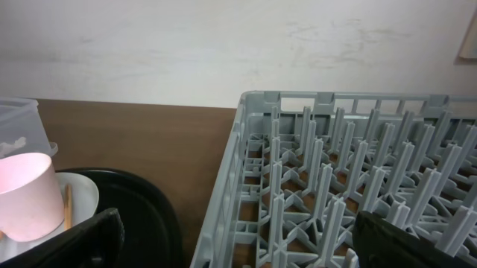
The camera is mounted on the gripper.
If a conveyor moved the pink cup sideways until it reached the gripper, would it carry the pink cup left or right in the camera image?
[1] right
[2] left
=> 1
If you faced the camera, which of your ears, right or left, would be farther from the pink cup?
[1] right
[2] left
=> 2
